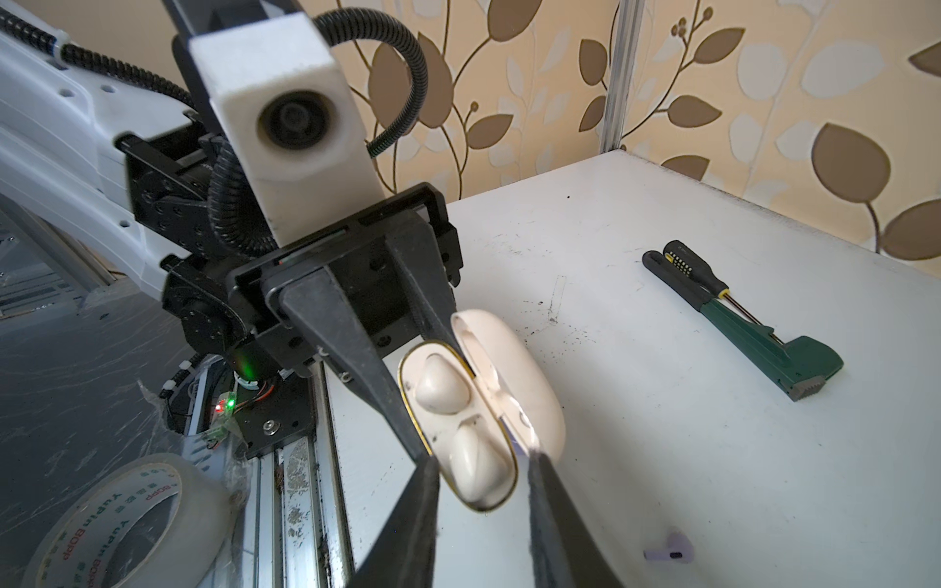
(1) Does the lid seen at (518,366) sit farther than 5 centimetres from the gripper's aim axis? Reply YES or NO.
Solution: NO.
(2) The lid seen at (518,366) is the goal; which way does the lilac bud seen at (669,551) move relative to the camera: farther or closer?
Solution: Closer.
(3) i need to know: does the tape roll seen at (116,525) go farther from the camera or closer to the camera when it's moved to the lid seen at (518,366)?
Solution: Closer.
